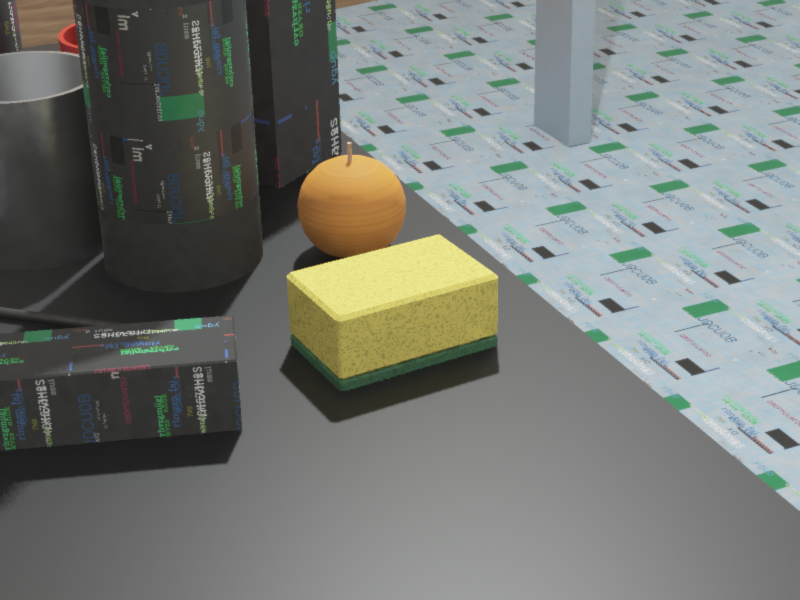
how far away is the spot at pixel (137, 113) from the sponge located at (392, 311)
173 mm
From this vantage point, how far off is the sponge located at (392, 311)?
721 mm
How far is the spot at pixel (198, 327) from where the picture was taken?
709 mm
What's the camera depth reading for the spot at pixel (137, 113)?
779 mm
What's the length of the vector from the spot at pixel (697, 342) to the spot at pixel (117, 419)?
1915 mm
